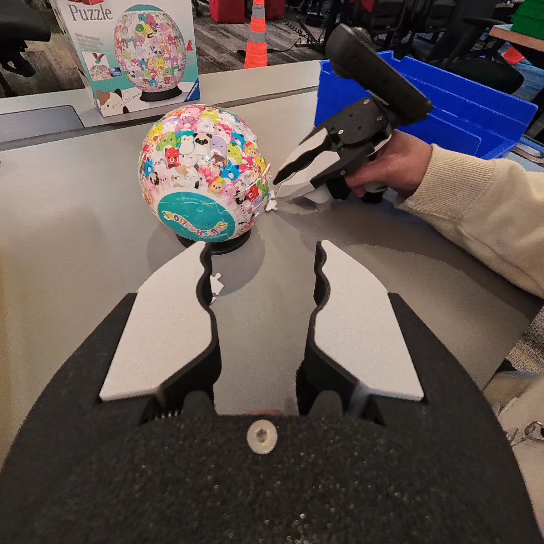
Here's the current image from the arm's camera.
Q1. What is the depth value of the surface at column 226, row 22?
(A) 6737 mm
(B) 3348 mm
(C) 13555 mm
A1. B

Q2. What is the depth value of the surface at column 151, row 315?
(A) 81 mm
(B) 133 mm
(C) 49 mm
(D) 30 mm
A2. A

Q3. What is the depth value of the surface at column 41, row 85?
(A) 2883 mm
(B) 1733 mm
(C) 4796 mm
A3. B

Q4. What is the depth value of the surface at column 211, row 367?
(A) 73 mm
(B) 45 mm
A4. A

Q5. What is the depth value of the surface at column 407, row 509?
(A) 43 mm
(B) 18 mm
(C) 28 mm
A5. A

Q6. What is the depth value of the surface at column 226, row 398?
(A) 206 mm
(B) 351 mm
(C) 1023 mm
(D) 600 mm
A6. A

